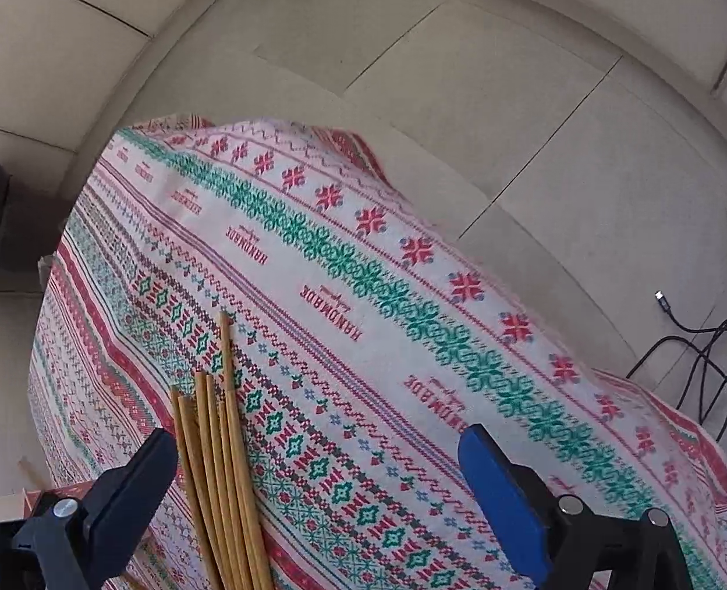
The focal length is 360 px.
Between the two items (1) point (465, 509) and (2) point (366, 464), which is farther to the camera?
(2) point (366, 464)

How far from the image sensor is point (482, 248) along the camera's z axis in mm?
408

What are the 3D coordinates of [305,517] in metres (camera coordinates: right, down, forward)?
(-0.029, 0.121, 0.167)

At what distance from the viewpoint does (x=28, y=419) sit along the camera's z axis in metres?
0.490

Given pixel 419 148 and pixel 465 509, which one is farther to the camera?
pixel 419 148

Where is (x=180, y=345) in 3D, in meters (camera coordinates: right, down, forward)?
(-0.122, 0.032, 0.217)

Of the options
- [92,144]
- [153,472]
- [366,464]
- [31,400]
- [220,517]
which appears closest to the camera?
[153,472]

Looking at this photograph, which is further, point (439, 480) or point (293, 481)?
point (293, 481)

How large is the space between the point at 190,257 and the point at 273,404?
11.7 cm

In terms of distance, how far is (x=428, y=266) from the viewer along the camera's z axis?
0.528ft

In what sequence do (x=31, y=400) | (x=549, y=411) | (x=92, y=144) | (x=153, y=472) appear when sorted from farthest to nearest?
1. (x=92, y=144)
2. (x=31, y=400)
3. (x=549, y=411)
4. (x=153, y=472)

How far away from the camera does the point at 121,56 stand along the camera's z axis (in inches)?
25.72

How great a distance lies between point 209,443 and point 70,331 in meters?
0.239

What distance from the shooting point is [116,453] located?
240mm

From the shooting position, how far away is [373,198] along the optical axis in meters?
0.181

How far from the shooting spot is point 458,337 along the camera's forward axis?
0.148 meters

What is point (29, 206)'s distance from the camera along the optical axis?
56.4cm

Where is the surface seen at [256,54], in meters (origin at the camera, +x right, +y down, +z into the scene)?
(-0.203, -0.515, 0.610)

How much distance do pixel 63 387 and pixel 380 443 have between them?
14.22 inches

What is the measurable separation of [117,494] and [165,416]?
6.91 inches

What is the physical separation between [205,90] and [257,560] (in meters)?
0.849

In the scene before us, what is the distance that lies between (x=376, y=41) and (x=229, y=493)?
64.8cm

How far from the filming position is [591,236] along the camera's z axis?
0.358 m
